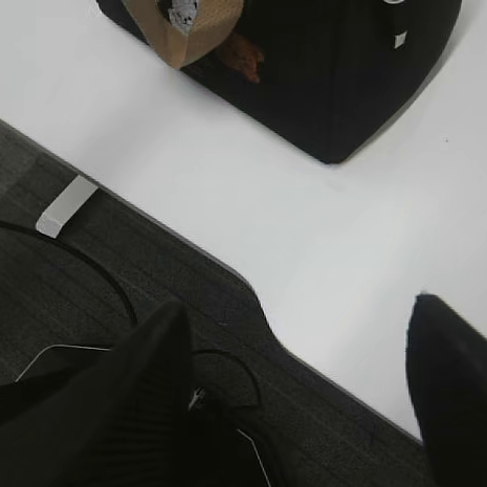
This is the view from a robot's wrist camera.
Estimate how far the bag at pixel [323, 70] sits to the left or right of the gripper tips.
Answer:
right: 1.7 centimetres
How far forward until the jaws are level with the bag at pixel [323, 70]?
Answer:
21.2 centimetres
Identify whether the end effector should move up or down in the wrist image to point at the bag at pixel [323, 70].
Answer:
up
